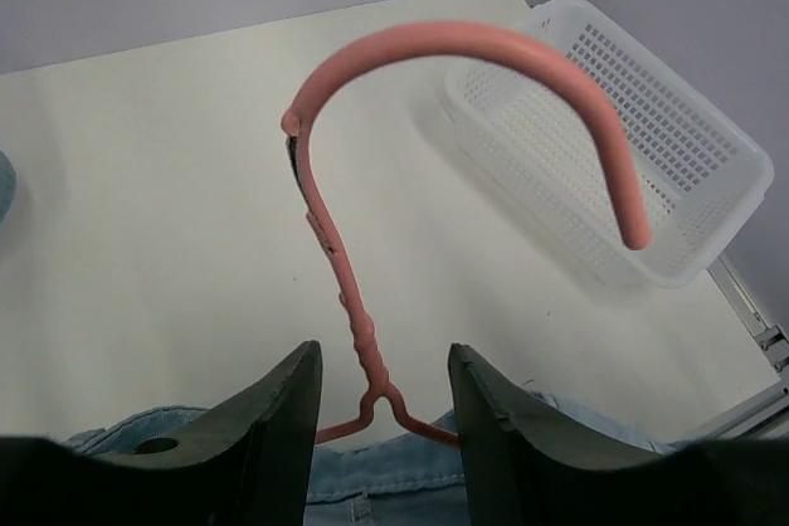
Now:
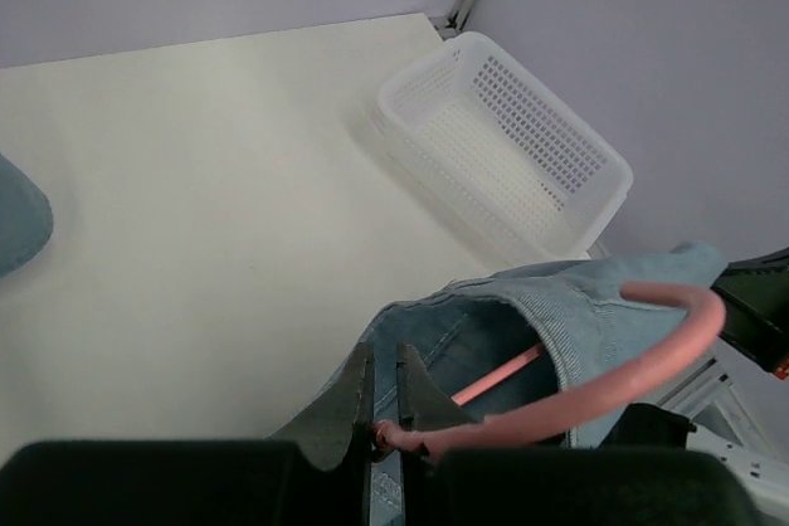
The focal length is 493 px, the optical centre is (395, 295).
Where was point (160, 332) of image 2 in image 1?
[189, 352]
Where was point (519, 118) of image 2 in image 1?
[621, 100]
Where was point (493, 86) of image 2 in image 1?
[591, 61]
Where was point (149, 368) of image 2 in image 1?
[174, 391]
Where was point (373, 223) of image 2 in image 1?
[436, 228]
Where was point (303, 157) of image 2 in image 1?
[360, 152]
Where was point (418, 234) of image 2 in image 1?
[490, 242]
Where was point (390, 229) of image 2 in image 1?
[456, 236]
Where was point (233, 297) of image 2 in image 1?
[270, 313]
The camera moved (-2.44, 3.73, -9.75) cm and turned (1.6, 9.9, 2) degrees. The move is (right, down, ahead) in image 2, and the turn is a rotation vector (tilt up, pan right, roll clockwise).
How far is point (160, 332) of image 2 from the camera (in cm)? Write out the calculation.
Match in image 1: (189, 352)
Lens distortion: small
With the camera's turn undone = (189, 352) rotated by (-1.6, -9.9, -2) degrees = (82, 382)
Shift in x = 82 - 160 = -78 px
Pixels from centre = 82 - 395 = -313 px
Depth = (focal length * move right - pixels from centre * move ahead) / shift = (493 * (-2.44) - (-313) * (-9.75)) / (-78) = (-1202.92 - 3051.75) / (-78) = -4254.67 / (-78) = 54.5 cm
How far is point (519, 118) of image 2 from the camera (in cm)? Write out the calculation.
Match in image 1: (621, 100)
Lens distortion: small
With the camera's turn undone = (621, 100) rotated by (-1.6, -9.9, -2) degrees = (517, 121)
Shift in y = 121 - 118 = 3 px, too small to triangulate
Depth by eye: about 80.3 cm
